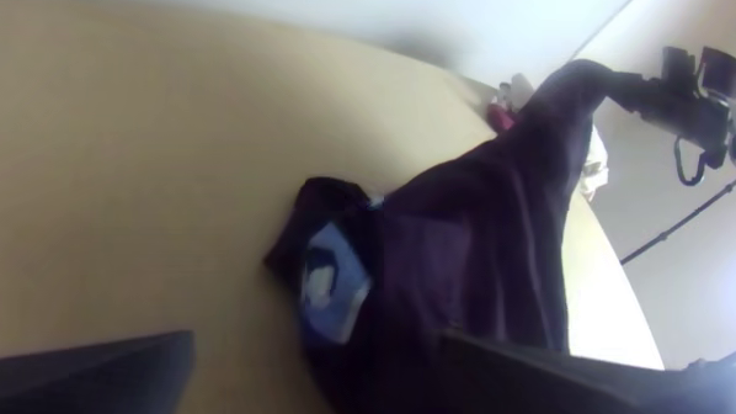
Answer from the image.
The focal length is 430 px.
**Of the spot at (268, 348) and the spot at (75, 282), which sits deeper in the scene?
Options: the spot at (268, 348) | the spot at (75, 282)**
the spot at (268, 348)

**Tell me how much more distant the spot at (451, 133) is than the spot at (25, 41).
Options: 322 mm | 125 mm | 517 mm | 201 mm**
322 mm

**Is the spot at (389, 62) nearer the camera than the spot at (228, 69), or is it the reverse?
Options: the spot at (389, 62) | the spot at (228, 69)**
the spot at (228, 69)

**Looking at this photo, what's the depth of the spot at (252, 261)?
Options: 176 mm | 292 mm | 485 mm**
292 mm

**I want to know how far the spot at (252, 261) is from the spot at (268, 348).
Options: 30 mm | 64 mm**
64 mm

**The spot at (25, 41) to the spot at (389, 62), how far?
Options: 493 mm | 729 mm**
493 mm

